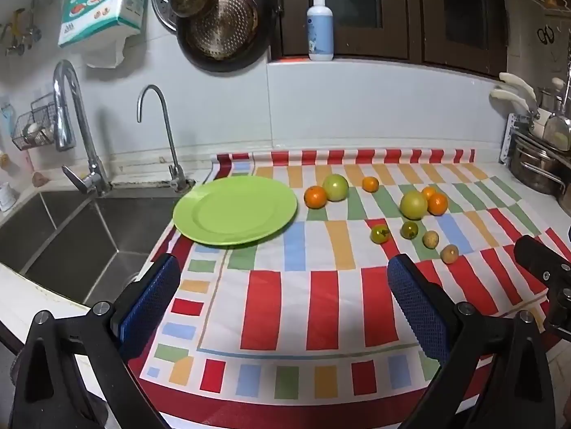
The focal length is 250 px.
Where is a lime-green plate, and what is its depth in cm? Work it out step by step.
Position in the image: (240, 209)
Opposite edges: (173, 222), (296, 199)
Size in pixels = sqrt((296 - 173)^2 + (222 - 199)^2) = 125 px
Actual size ≈ 21.9 cm
Depth = focal length * actual size / size in pixels = 250 * 21.9 / 125 = 43.8 cm
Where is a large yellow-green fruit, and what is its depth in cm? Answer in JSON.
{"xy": [412, 203], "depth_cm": 38.2}
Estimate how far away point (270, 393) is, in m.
0.176
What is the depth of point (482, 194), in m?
0.440
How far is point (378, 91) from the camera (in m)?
0.542
